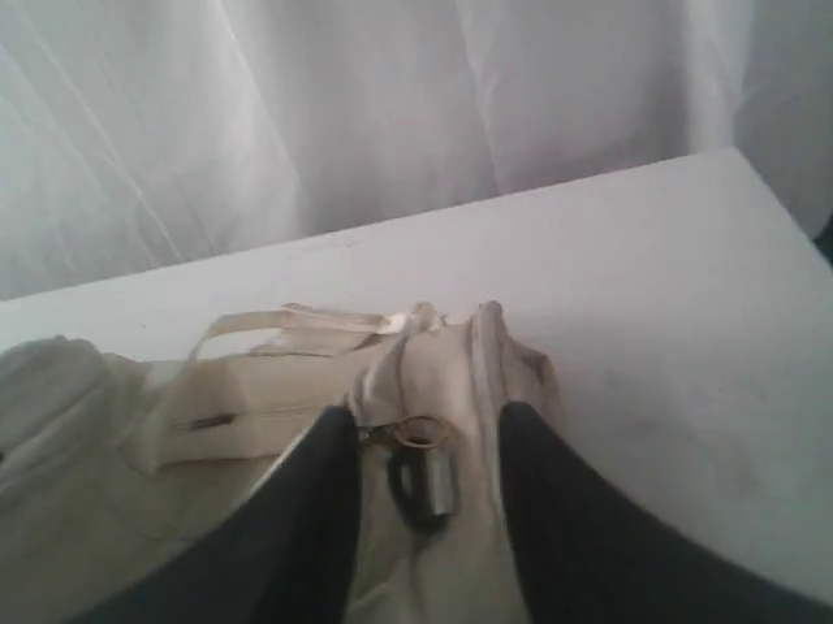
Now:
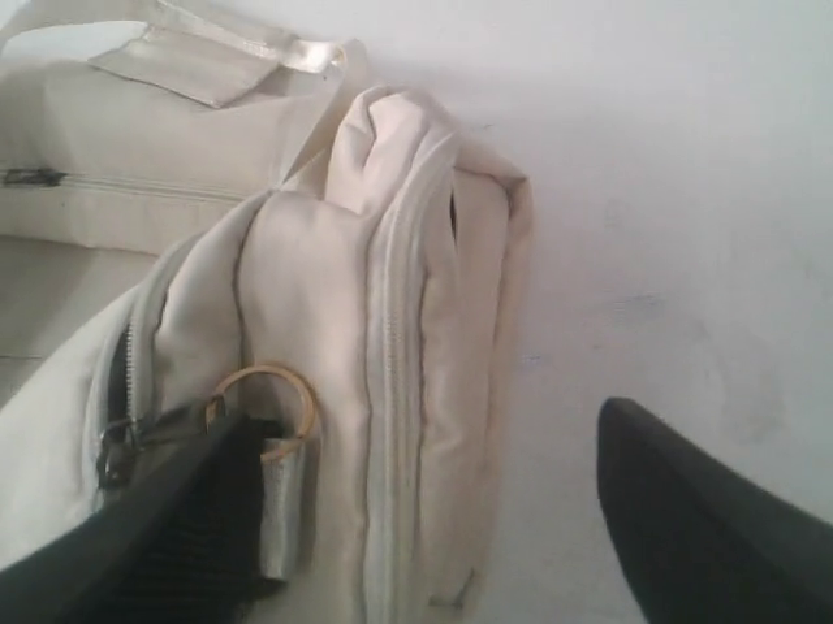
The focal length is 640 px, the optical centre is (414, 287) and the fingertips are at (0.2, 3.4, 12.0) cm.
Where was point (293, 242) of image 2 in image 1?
[427, 348]
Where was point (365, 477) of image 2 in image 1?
[484, 451]
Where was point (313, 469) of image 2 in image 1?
[453, 459]
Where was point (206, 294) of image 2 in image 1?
[385, 379]
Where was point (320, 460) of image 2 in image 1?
[457, 454]
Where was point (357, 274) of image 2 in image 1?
[465, 349]
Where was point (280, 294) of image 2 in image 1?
[423, 375]
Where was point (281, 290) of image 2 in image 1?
[424, 373]
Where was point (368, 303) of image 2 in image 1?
[473, 362]
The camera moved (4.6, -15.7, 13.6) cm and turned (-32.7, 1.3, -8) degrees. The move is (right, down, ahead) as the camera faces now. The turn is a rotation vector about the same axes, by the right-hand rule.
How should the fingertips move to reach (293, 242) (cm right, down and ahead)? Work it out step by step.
Match in image 1: (427, 348)
Lens distortion: small
Corrected for the turn = (427, 348) rotated by (32.7, -1.3, 8) degrees = (431, -41)
Shift in y = -41 − 242 = -283 px
Pixels from centre = -41 − 287 = -328 px
Depth = (focal length × move down − pixels from centre × move ahead) ÷ shift = (640 × (-15.7) − (-328) × 13.6) ÷ (-283) = (-10048 − (-4460.8)) ÷ (-283) = -5587.2 ÷ (-283) = 19.7 cm
Right of the camera = (x − centre x) × depth ÷ focal length = (293 − 414) × 19.7 ÷ 640 = -3.7 cm
Down from the camera = (y − centre y) × depth ÷ focal length = (242 − 287) × 19.7 ÷ 640 = -1.4 cm
Offset = (right, down, depth) − fingertips = (-3.7, -1.4, 19.7) − (0.2, 3.4, 12.0) = (-3.9, -4.8, 7.7) cm
Between the fingers? no
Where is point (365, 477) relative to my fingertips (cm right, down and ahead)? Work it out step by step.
Match in image 1: (484, 451)
Lens distortion: small
Corrected for the turn = (484, 451) rotated by (32.7, -1.3, 8) degrees = (473, 84)
Shift in y = 84 − 477 = -393 px
Pixels from centre = 84 − 287 = -203 px
Depth = (focal length × move down − pixels from centre × move ahead) ÷ shift = (640 × (-15.7) − (-203) × 13.6) ÷ (-393) = (-10048 − (-2760.8)) ÷ (-393) = -7287.2 ÷ (-393) = 18.5 cm
Right of the camera = (x − centre x) × depth ÷ focal length = (365 − 414) × 18.5 ÷ 640 = -1.4 cm
Down from the camera = (y − centre y) × depth ÷ focal length = (477 − 287) × 18.5 ÷ 640 = 5.5 cm
Offset = (right, down, depth) − fingertips = (-1.4, 5.5, 18.5) − (0.2, 3.4, 12.0) = (-1.6, 2.1, 6.5) cm
Between the fingers? no
